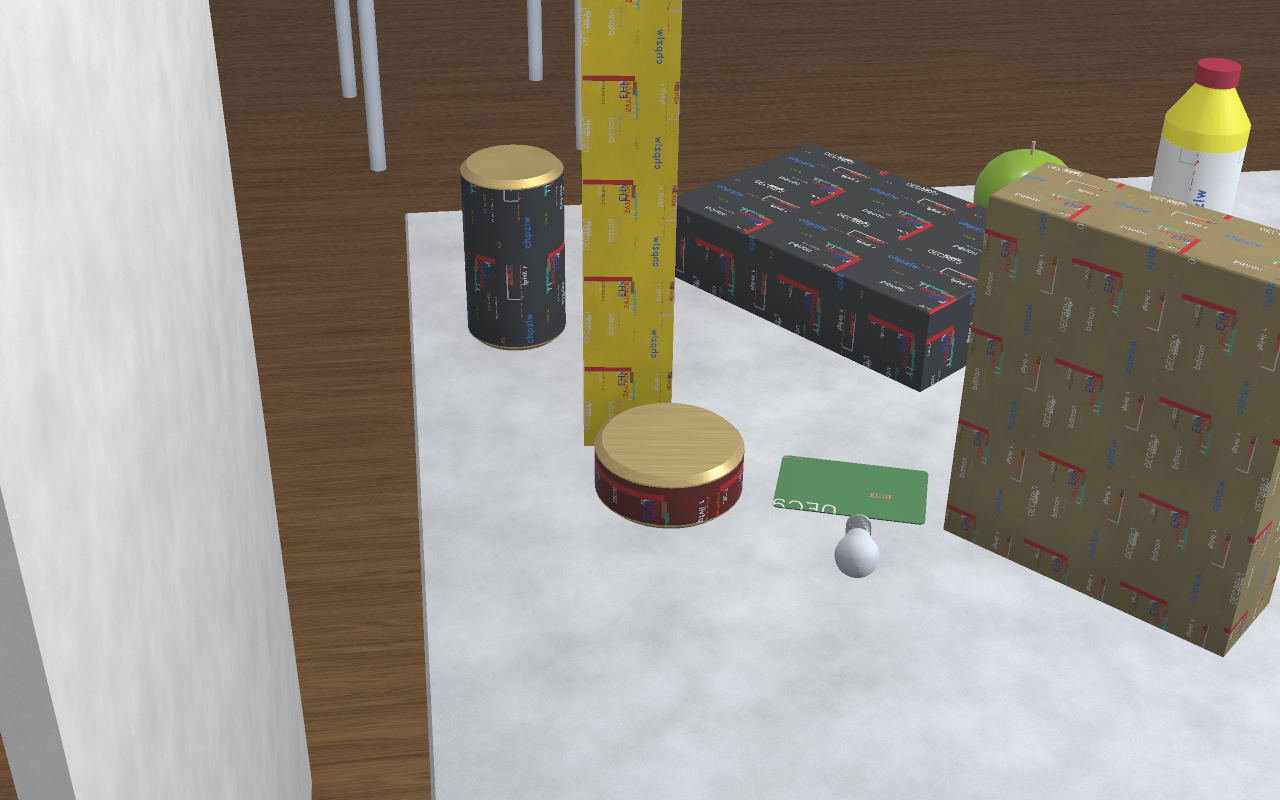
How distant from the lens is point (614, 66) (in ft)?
2.701

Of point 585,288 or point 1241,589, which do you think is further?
point 585,288

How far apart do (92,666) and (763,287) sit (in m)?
0.570

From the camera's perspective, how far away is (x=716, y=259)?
1100 millimetres

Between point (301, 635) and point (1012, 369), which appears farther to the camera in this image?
point (301, 635)

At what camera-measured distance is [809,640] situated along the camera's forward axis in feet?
2.612

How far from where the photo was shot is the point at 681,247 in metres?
1.122

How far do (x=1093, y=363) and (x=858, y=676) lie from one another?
192 millimetres

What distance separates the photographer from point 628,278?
888mm

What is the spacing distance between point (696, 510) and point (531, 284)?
0.226m

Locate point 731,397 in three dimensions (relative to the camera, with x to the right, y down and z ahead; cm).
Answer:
(5.8, -0.2, 99.8)

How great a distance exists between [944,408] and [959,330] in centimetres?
5.5

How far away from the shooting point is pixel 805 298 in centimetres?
104.9

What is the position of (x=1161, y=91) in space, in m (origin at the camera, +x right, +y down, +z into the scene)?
(1.063, -0.629, 3.212)

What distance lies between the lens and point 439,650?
786mm

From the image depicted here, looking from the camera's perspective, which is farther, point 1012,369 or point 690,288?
point 690,288

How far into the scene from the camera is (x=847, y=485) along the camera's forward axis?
913 millimetres
